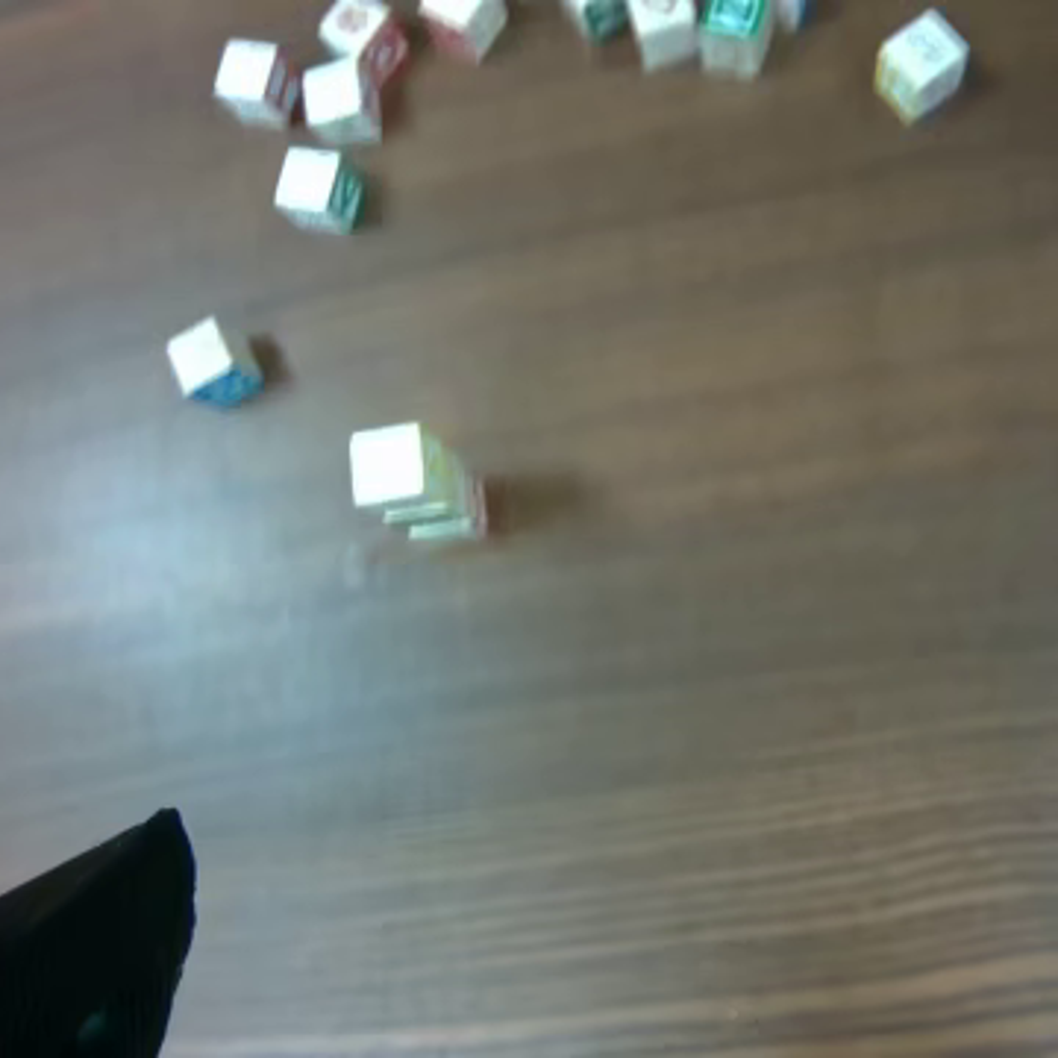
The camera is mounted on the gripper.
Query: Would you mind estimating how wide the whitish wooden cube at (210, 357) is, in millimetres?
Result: ~38 mm
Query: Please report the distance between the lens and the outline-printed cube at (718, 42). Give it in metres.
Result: ~0.484 m
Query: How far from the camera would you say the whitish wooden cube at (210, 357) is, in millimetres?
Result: ~485 mm
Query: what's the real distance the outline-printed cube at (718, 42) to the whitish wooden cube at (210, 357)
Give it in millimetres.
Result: ~305 mm
